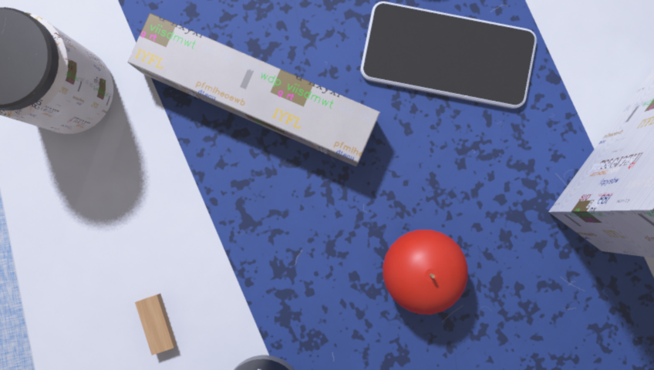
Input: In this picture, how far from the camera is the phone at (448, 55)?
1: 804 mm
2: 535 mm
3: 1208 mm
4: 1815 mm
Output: 2
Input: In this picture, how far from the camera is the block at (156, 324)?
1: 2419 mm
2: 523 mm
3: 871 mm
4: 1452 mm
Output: 2
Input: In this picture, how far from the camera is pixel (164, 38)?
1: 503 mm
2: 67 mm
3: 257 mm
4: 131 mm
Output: 1
